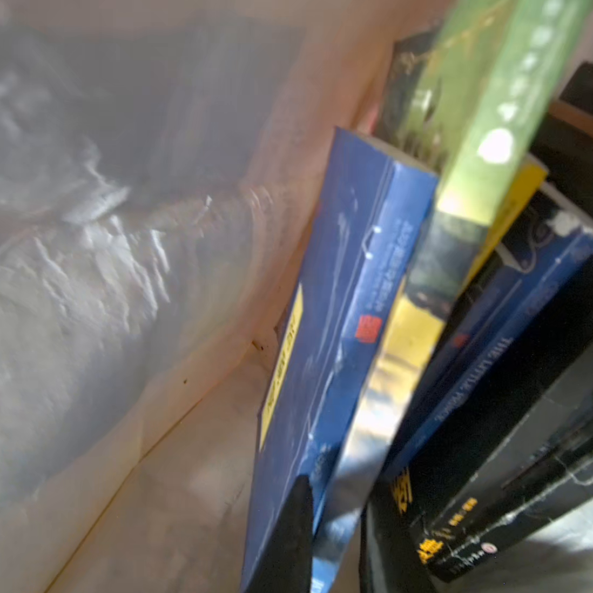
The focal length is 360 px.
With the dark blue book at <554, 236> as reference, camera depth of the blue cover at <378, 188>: closer.
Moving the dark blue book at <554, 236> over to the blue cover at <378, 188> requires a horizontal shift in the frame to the left.
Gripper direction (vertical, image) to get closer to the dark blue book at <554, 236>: up.
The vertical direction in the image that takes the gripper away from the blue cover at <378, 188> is down.
